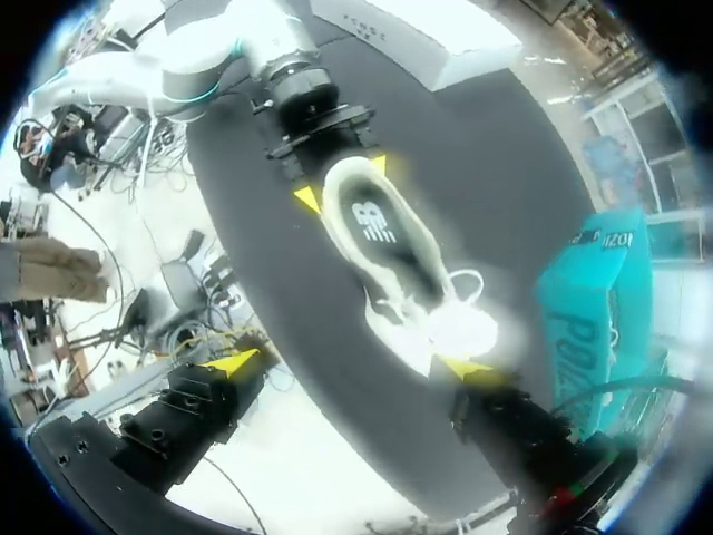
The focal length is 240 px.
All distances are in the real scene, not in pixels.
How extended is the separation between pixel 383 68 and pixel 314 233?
322 mm

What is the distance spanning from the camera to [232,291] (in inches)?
36.35

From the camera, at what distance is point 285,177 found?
0.30 m

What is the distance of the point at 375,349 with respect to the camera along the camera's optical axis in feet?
1.01

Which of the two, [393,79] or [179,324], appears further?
[179,324]

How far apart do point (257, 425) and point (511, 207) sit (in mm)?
1539

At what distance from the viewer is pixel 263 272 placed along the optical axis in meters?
0.30

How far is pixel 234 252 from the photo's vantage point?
305mm

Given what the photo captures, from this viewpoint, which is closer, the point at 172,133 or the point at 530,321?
the point at 530,321

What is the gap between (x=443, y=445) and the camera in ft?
1.03

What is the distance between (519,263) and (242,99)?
1.771 ft

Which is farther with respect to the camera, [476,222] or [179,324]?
[179,324]

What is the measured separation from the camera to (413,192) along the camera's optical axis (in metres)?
0.30

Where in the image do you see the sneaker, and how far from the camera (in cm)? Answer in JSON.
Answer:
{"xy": [390, 251], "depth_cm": 26.4}

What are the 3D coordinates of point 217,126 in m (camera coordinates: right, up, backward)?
(-0.225, 0.245, -0.300)

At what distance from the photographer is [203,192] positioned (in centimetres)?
30.3

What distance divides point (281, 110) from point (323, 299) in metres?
0.23

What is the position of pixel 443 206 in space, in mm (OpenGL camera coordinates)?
(131, 89, -302)
